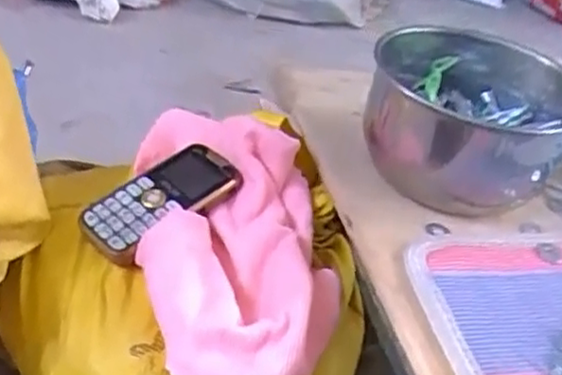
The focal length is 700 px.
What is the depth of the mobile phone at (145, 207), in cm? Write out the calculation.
Edges: (95, 246), (222, 156)
Real span across the view ≈ 12.1 cm
Span in the image = √((222 - 95)² + (246 - 156)²) = 156 px
Depth = focal length · real span / span in the image = 700 · 12.1 / 156 = 54.3 cm
